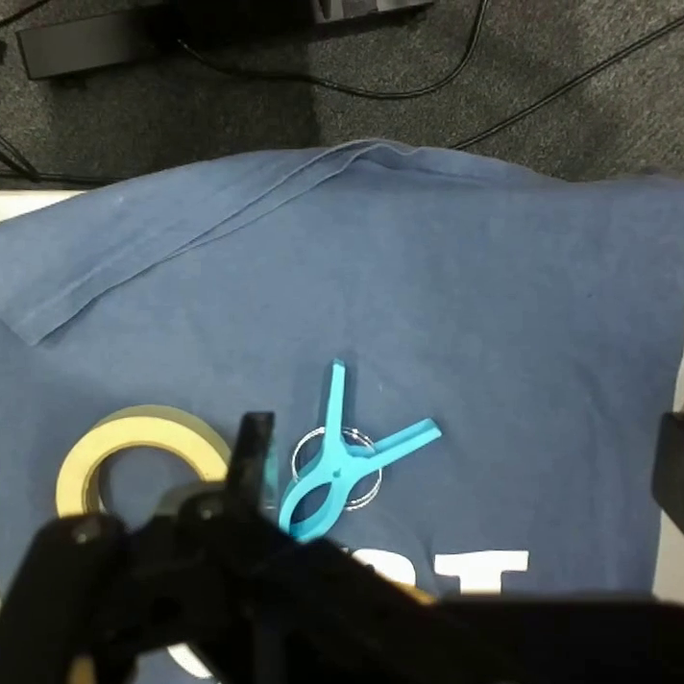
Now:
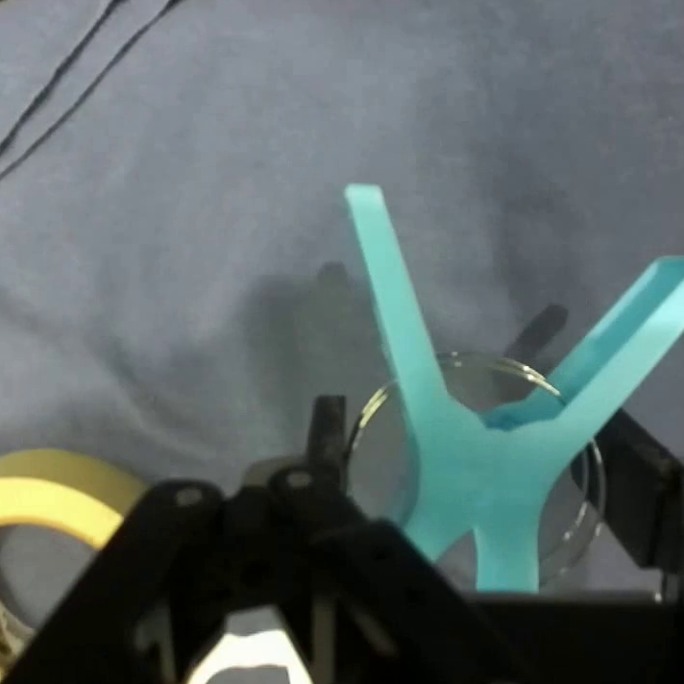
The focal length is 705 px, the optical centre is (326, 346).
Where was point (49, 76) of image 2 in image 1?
[244, 206]
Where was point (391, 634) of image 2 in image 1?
on the gripper
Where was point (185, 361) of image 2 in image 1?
[270, 369]
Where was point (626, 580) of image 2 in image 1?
[479, 536]
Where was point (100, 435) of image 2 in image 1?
[205, 402]
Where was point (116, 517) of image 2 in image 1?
[213, 449]
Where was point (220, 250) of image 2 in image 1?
[307, 314]
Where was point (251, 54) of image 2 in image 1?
[351, 222]
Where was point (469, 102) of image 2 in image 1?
[452, 271]
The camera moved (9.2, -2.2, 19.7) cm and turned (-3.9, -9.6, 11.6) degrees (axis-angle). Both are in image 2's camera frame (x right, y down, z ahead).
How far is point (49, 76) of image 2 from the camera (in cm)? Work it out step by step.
Same point in image 1: (244, 206)
Lens distortion: small
With the camera's turn undone = (244, 206) rotated by (3.9, 9.6, -11.6) degrees = (330, 165)
Disparity in x = 330 - 49 = 281 px
Pixels from centre = 330 - 326 = 4 px
Depth = (focal length * move right - pixels from centre * move ahead) / disparity = (705 * 9.2 - 4 * 19.7) / 281 = (6486 - 78.8) / 281 = 6407.2 / 281 = 22.8 cm
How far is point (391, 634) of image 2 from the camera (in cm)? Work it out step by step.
Same point in image 1: it moves with the camera, so can't triangulate
Depth: about 8.2 cm
